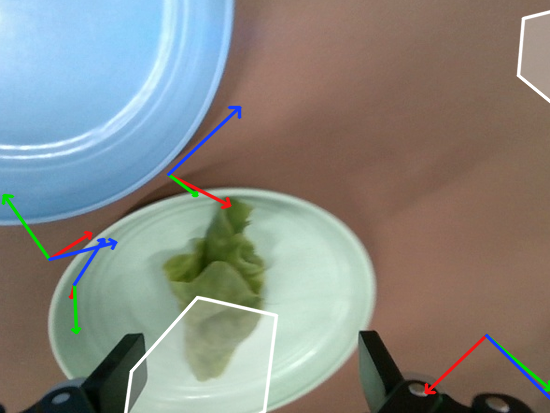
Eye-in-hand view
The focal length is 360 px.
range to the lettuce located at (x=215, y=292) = 19.9 cm
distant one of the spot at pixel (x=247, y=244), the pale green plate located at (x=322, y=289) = the pale green plate located at (x=322, y=289)
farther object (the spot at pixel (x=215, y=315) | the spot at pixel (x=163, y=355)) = the spot at pixel (x=163, y=355)
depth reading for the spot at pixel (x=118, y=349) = 13.3 cm
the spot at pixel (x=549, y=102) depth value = 22.8 cm
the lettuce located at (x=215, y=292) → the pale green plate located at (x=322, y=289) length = 7.8 cm
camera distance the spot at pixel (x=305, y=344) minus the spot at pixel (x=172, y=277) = 6.7 cm
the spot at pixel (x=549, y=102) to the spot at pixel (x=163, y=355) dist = 30.9 cm
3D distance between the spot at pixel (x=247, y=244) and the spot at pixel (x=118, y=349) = 9.1 cm
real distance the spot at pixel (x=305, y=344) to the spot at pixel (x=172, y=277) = 12.2 cm
